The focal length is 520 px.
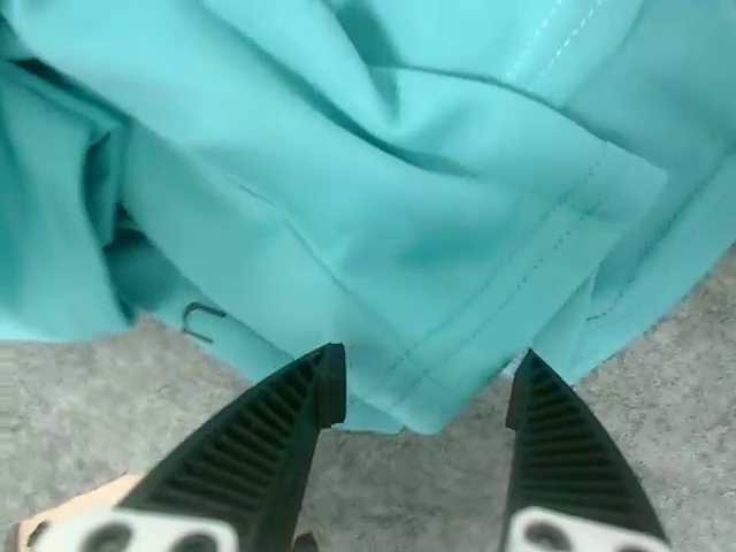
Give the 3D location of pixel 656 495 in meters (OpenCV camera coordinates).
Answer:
(0.096, 0.076, 0.180)

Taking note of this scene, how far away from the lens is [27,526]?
208mm

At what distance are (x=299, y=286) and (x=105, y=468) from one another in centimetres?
11.7

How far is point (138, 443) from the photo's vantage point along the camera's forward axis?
0.613ft

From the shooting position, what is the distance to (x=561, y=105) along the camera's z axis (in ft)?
0.415

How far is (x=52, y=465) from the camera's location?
19.5cm

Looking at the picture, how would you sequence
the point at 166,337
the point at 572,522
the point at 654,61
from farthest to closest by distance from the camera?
the point at 166,337, the point at 654,61, the point at 572,522

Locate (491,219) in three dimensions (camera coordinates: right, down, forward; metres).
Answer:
(0.029, -0.015, 0.134)

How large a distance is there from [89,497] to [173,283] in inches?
4.09

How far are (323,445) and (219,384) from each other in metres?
0.042

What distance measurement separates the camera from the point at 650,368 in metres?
0.164

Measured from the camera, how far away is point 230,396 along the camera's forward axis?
17.8 cm

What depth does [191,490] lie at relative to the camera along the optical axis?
0.273 ft

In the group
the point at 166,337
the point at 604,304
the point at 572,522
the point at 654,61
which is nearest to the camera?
the point at 572,522

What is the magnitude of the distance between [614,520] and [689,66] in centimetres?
10.6

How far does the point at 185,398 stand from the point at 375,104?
0.120 meters

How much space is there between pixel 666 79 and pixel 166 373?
0.170 meters

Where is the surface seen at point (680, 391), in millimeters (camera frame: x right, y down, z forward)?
(96, 37, 166)

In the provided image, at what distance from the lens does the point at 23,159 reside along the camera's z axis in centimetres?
13.8

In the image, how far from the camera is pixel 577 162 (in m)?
0.127

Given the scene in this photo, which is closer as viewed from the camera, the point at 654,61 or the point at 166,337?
the point at 654,61

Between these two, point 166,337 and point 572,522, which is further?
point 166,337

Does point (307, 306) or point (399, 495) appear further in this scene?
point (399, 495)
